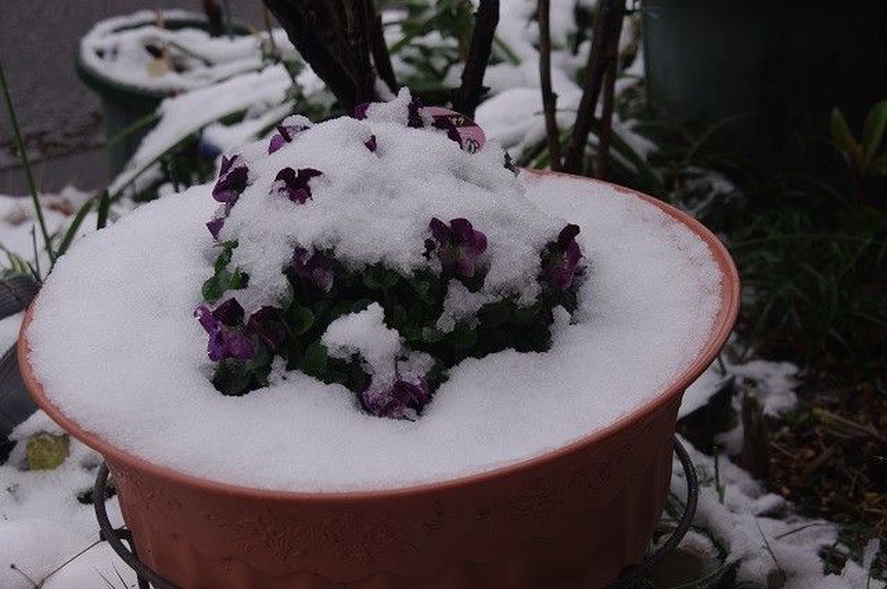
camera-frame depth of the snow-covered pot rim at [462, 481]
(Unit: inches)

Along the camera's viewing axis, the snow-covered pot rim at [462, 481] is 27.0 inches out.

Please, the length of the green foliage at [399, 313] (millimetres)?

Judging from the image, the green foliage at [399, 313] is about 187 millimetres long.

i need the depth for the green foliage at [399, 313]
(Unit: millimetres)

The green foliage at [399, 313] lies at roughly 762 millimetres from the camera.

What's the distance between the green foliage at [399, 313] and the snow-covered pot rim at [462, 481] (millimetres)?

Going straight from the green foliage at [399, 313] to the snow-covered pot rim at [462, 481] covers 112 millimetres.

